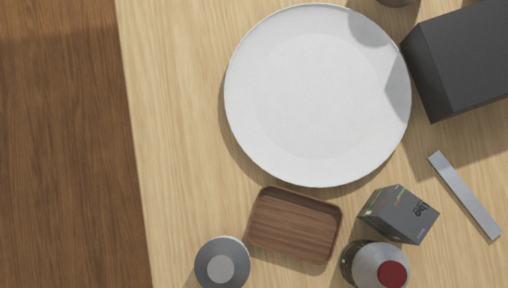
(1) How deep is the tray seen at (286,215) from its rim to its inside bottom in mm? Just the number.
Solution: 13
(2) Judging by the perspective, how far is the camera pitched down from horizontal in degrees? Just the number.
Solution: 83
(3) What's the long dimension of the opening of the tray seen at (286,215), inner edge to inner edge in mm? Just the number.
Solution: 114
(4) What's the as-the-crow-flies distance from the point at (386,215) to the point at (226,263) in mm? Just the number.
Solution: 193
